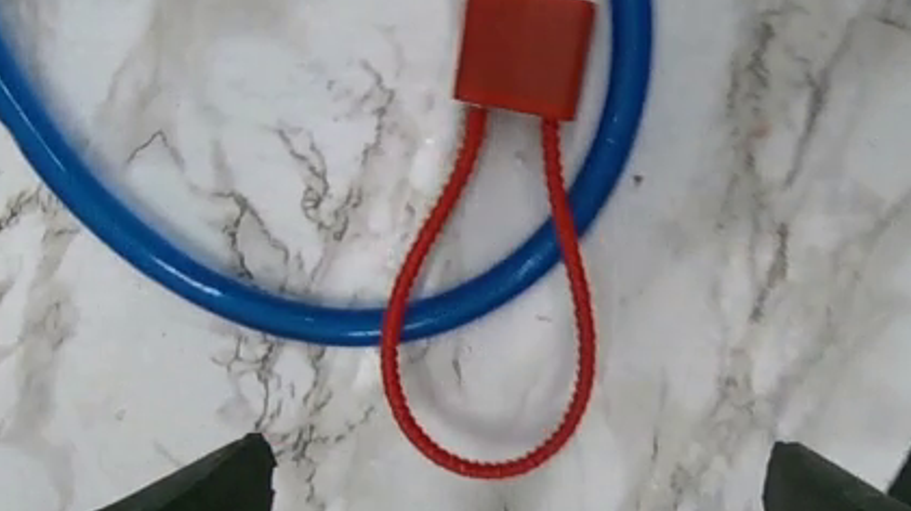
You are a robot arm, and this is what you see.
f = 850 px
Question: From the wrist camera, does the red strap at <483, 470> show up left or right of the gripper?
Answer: left

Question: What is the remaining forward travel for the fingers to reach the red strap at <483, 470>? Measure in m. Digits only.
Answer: 0.057

